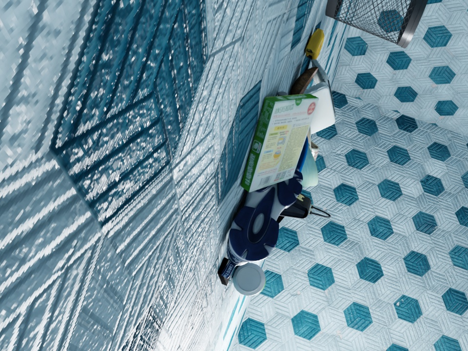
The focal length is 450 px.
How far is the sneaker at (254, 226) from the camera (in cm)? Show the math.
Edges: (298, 171), (223, 282)
True span across the view ≈ 26.5 cm
Span in the image = sqrt((298 - 223)^2 + (282 - 171)^2) = 134 px
Distance = focal length * true span / span in the image = 450 * 26.5 / 134 = 89.0 cm
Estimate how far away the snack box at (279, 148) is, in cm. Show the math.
Edges: (290, 95), (263, 188)
True span across the view ≈ 17.0 cm
Span in the image = sqrt((290 - 263)^2 + (188 - 95)^2) = 97 px
Distance = focal length * true span / span in the image = 450 * 17.0 / 97 = 78.9 cm
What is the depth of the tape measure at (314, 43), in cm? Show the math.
Edges: (321, 29), (309, 57)
True span across the view ≈ 7.0 cm
Span in the image = sqrt((321 - 309)^2 + (57 - 29)^2) = 30 px
Distance = focal length * true span / span in the image = 450 * 7.0 / 30 = 105.0 cm
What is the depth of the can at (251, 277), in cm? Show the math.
Edges: (232, 279), (265, 279)
True span across the view ≈ 9.4 cm
Span in the image = 265 - 232 = 33 px
Distance = focal length * true span / span in the image = 450 * 9.4 / 33 = 128.2 cm
